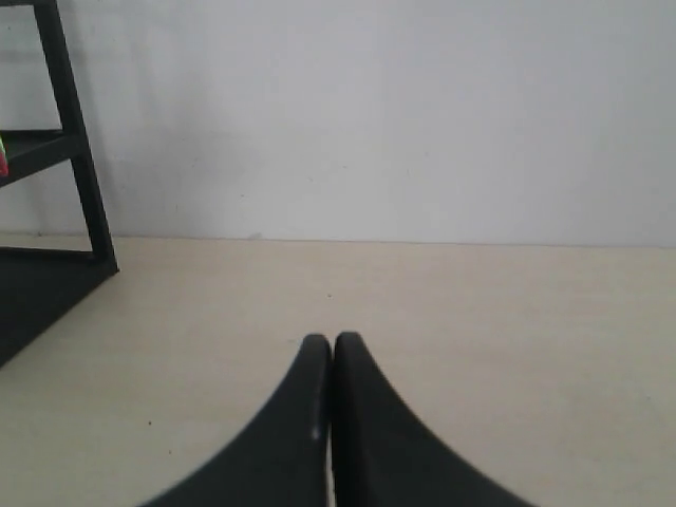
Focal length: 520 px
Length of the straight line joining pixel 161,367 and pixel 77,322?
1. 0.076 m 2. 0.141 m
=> 2. 0.141 m
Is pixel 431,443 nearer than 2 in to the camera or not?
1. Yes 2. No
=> 2. No
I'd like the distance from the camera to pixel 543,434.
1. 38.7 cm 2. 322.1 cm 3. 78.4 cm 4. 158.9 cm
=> 1. 38.7 cm
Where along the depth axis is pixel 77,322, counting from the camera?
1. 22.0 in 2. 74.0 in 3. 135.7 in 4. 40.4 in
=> 1. 22.0 in
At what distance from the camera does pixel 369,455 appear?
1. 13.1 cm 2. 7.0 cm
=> 2. 7.0 cm
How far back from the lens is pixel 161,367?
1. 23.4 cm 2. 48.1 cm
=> 2. 48.1 cm
